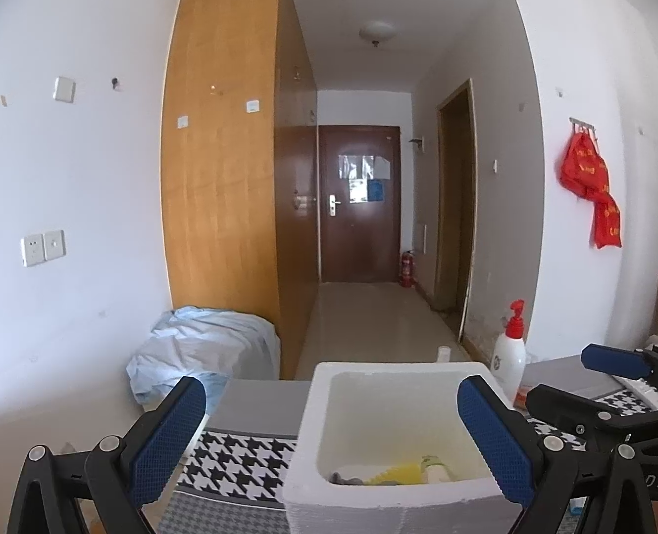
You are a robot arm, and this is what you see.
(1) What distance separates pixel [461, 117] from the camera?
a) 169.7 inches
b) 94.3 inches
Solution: b
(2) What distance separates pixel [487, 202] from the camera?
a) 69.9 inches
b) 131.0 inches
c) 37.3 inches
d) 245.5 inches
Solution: a
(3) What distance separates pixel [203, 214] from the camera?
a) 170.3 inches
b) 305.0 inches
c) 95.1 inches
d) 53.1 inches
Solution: d
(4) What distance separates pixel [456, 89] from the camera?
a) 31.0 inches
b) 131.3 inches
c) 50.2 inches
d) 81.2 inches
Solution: d
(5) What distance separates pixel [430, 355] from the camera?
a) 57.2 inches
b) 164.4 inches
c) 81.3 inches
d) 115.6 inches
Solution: c
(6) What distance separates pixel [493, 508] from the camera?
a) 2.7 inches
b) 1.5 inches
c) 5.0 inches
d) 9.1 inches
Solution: c
